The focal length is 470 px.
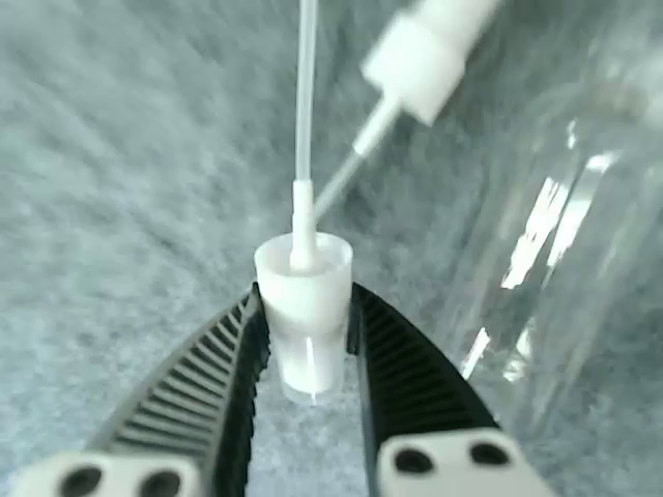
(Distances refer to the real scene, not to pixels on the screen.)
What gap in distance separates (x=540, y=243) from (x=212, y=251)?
11.1cm

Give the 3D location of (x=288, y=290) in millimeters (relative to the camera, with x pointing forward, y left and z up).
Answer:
(116, 10, -10)

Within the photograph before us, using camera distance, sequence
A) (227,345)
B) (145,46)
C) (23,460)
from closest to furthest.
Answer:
(227,345) < (145,46) < (23,460)

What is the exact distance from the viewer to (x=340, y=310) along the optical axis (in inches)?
4.84

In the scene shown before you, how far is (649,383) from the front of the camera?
0.170 meters

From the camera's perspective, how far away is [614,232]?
15.5 centimetres

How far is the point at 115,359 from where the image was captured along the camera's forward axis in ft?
0.580

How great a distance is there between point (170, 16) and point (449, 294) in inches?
4.96

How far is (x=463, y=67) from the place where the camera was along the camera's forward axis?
5.11 inches

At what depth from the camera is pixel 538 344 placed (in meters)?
0.167

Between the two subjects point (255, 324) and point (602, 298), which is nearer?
point (255, 324)

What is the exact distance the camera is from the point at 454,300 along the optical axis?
0.164 metres

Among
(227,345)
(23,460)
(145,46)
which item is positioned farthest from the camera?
(23,460)

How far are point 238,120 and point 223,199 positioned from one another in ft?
0.087

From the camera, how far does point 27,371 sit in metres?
0.180

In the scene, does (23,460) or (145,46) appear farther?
(23,460)

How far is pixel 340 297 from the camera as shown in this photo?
0.121 metres

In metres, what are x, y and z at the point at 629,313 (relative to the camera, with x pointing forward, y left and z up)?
(0.163, -0.104, -0.022)

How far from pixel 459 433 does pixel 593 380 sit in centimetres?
11.8

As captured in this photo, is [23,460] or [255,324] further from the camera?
[23,460]

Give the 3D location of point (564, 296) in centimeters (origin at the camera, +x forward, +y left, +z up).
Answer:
(16.2, -8.1, -1.6)

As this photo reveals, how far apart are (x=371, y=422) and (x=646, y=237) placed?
0.406ft

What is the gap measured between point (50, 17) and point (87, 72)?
0.74 inches
